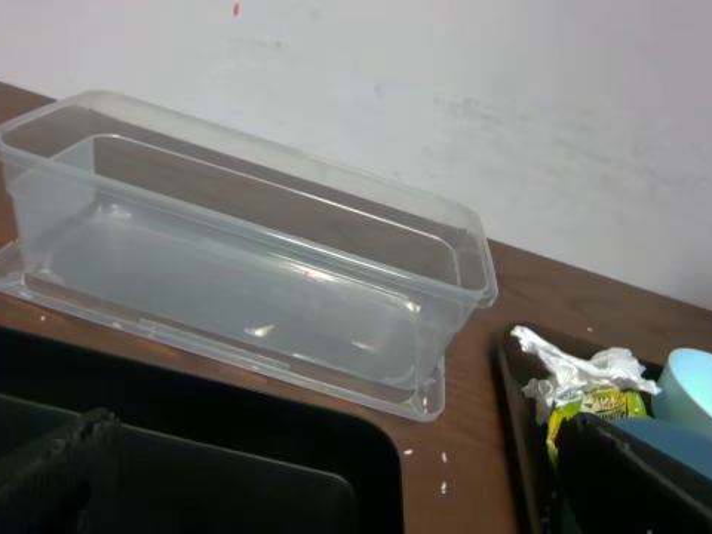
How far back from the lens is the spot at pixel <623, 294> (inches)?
Its depth is about 24.1 inches.
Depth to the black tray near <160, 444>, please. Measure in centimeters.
I'd estimate 25.5 centimeters.
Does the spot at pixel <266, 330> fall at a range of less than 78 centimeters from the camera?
Yes
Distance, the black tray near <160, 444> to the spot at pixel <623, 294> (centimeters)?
~57.1 centimeters
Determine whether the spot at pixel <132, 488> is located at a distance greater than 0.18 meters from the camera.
Yes
